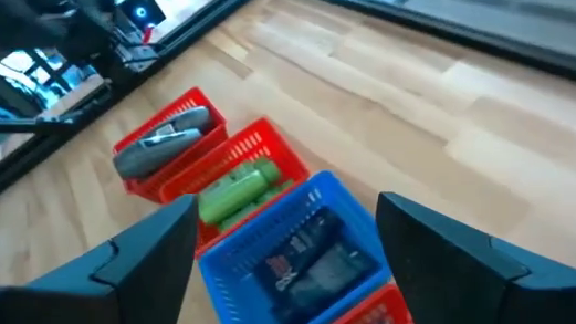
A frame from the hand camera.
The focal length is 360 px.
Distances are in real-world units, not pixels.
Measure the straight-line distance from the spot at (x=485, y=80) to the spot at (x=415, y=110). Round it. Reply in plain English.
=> The segment joining the spot at (x=485, y=80) and the spot at (x=415, y=110) has a length of 0.08 metres.
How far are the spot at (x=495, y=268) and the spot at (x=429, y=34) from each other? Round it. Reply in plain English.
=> The spot at (x=429, y=34) lies at a distance from the spot at (x=495, y=268) of about 0.49 metres.
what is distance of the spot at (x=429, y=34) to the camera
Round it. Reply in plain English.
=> The camera is separated from the spot at (x=429, y=34) by 0.50 metres.
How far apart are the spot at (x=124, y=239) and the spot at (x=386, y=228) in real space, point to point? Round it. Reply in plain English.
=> The distance of the spot at (x=124, y=239) from the spot at (x=386, y=228) is about 0.07 metres.
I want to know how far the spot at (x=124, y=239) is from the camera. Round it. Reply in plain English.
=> The camera sees the spot at (x=124, y=239) at a depth of 0.07 metres.
